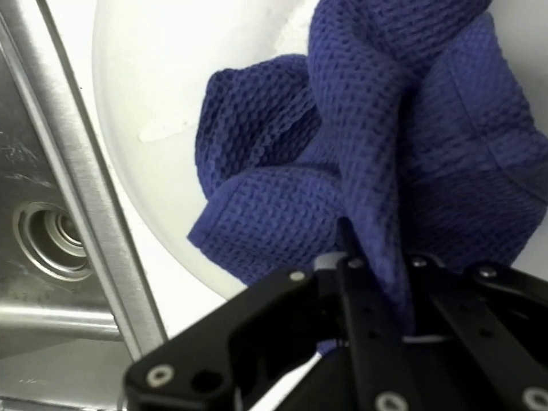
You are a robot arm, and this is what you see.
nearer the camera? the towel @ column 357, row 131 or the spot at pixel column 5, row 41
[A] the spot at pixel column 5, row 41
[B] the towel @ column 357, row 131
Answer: [B] the towel @ column 357, row 131
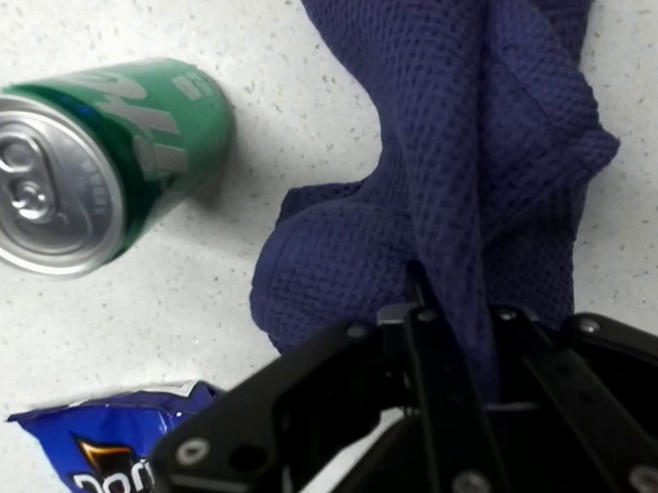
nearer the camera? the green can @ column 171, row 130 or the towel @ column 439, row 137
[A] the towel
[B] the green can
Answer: [A] the towel
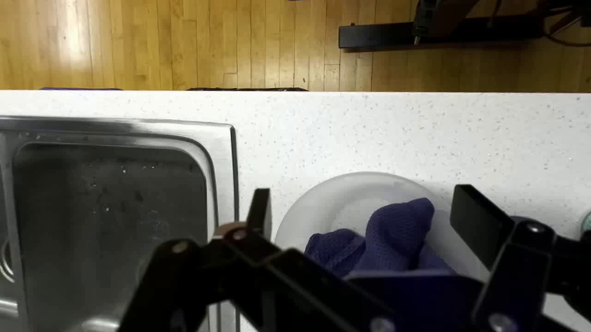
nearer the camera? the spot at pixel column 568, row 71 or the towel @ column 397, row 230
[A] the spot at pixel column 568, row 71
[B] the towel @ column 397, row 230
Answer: [B] the towel @ column 397, row 230
